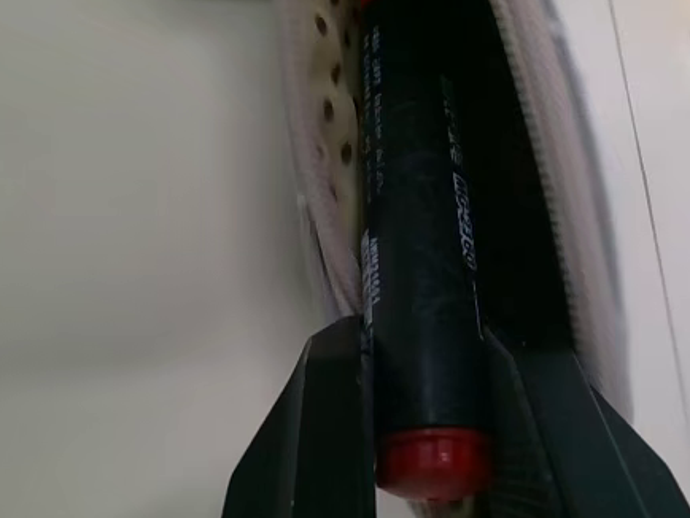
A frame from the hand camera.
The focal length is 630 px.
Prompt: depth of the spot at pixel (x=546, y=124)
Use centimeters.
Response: 9.8cm

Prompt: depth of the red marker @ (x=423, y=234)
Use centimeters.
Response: 9.9cm

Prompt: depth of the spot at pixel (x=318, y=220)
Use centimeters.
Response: 11.3cm

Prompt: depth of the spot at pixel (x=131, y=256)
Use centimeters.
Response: 12.6cm

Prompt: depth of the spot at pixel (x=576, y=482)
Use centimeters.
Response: 6.1cm

